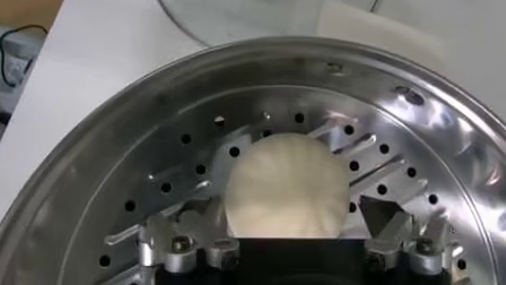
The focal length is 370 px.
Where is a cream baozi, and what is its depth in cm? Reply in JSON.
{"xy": [286, 189], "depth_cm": 20.3}
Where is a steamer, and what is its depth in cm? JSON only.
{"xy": [495, 201], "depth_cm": 21.3}
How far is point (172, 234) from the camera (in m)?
0.161
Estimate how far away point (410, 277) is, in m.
0.142
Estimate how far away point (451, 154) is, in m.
0.225
